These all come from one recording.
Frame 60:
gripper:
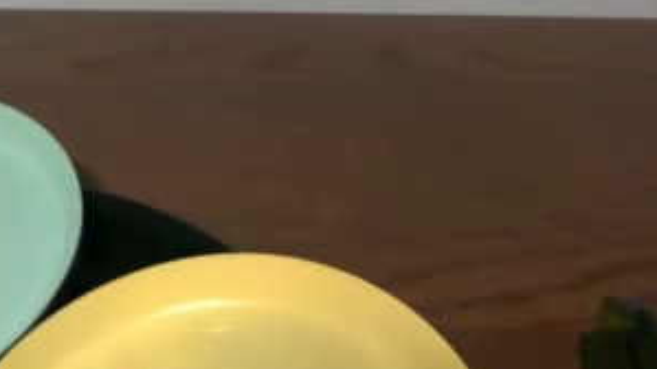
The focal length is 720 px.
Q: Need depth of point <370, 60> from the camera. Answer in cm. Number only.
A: 54.1
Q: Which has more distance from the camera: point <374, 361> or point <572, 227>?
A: point <572, 227>
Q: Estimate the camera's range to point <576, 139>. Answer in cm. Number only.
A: 47.1
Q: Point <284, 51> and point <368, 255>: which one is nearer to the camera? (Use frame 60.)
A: point <368, 255>
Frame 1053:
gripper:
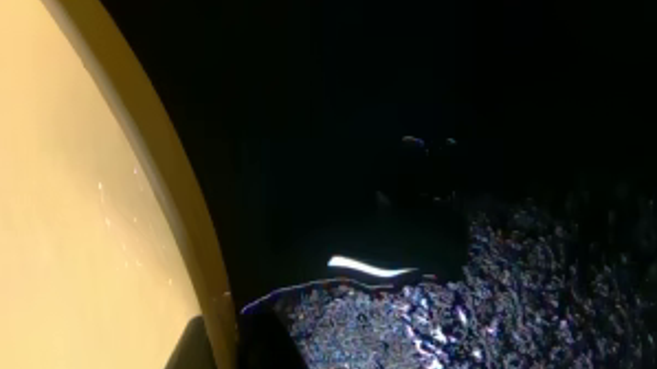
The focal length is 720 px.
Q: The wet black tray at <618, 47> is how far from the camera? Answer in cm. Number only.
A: 9.7
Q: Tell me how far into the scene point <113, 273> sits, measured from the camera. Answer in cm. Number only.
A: 11.5
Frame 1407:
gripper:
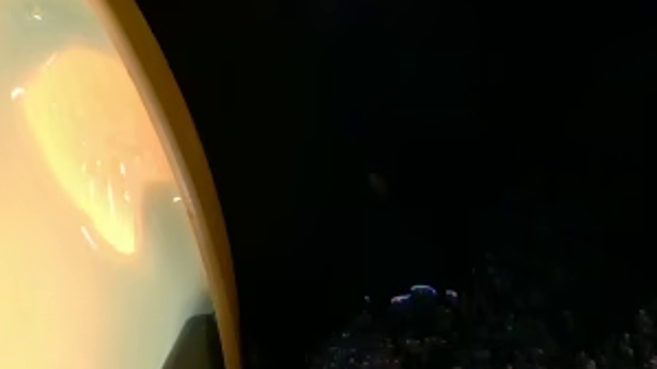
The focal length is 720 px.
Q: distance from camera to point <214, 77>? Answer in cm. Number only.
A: 8.5
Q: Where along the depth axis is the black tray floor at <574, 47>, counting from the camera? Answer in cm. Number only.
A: 7.7
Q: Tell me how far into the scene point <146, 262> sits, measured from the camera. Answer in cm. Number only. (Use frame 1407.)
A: 9.6
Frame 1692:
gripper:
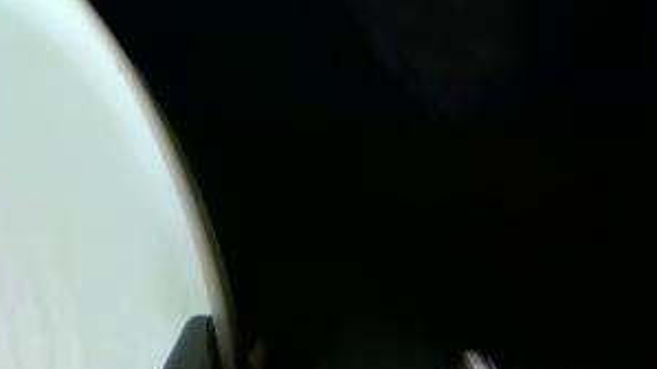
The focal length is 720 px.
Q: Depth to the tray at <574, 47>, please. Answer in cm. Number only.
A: 10.6
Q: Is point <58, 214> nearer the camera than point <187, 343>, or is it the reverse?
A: point <187, 343>
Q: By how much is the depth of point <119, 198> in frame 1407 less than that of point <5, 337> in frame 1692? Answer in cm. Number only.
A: 2.6
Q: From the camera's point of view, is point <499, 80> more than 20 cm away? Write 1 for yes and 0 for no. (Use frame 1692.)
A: 0
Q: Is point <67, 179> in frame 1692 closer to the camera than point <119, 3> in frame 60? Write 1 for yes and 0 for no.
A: 1
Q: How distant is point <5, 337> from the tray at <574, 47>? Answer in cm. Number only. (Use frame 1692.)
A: 10.2
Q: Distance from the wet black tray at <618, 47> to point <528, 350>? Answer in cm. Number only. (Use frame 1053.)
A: 4.7
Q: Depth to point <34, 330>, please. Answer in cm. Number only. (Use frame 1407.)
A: 10.6
